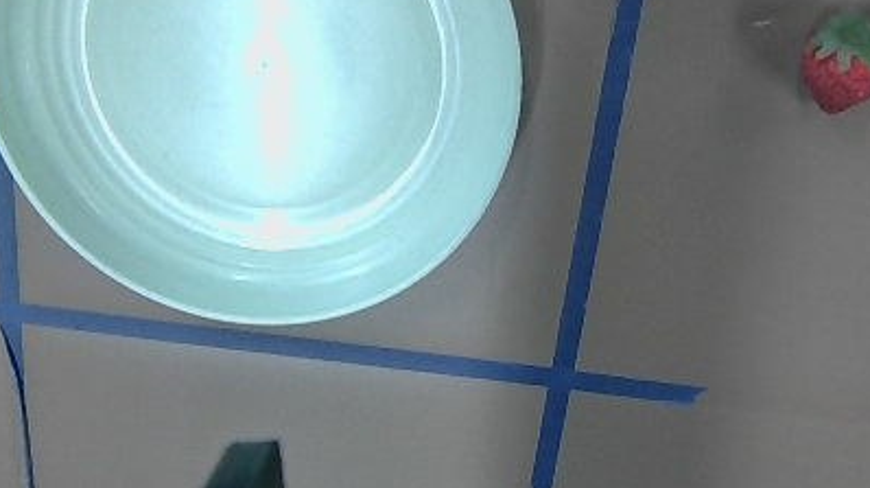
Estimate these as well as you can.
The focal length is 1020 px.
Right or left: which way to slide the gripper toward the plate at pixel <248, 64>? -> The plate at pixel <248, 64>? left.
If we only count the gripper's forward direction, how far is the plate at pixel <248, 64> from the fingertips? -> Estimated 23.6 centimetres.
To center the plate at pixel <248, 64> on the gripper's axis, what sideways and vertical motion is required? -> The gripper should go 11.7 centimetres to the left and 4.7 centimetres up.
